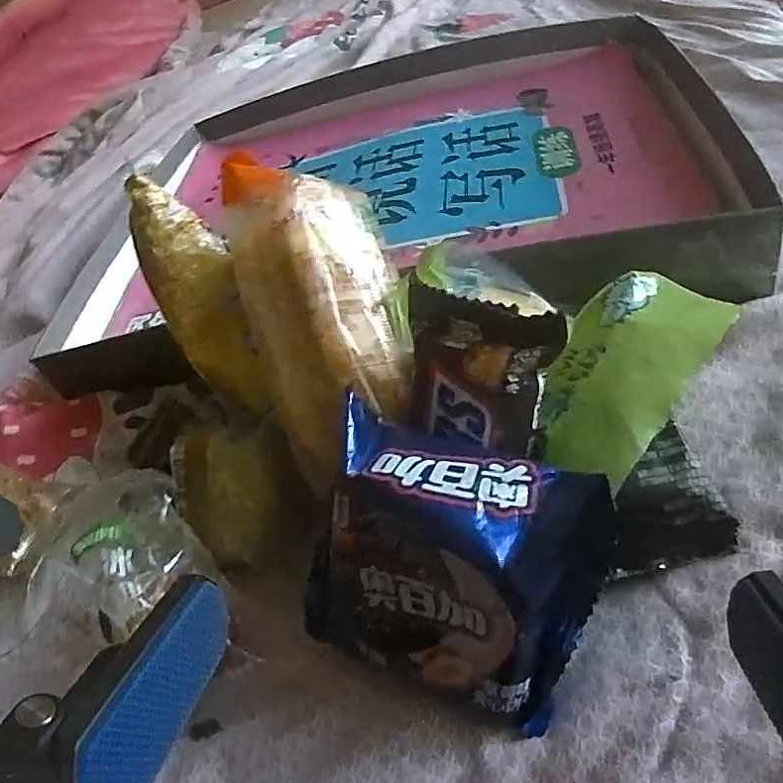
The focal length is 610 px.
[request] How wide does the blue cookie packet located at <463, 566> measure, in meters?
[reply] 0.059 meters.
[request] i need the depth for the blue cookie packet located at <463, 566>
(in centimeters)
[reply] 11.4 centimeters.
